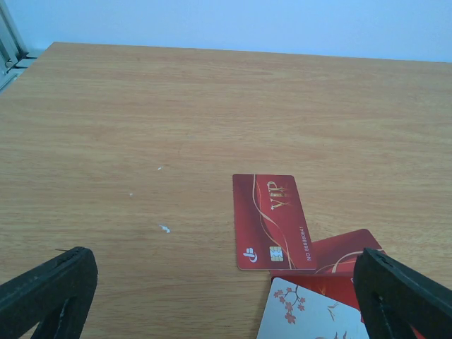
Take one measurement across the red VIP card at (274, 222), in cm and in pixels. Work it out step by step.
True size ≈ 5.3 cm
Opposite edges: (235, 224), (305, 221)
Apparent size = sqrt((305 - 235)^2 + (224 - 221)^2) = 70 px
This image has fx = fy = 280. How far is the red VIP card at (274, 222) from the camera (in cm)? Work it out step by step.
Distance = focal length * true size / apparent size = 280 * 5.3 / 70 = 21.2 cm
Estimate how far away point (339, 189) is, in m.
0.234
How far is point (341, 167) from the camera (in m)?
0.253
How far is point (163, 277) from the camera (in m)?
0.174
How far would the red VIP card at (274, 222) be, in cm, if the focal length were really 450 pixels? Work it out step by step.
Distance = focal length * true size / apparent size = 450 * 5.3 / 70 = 34.1 cm
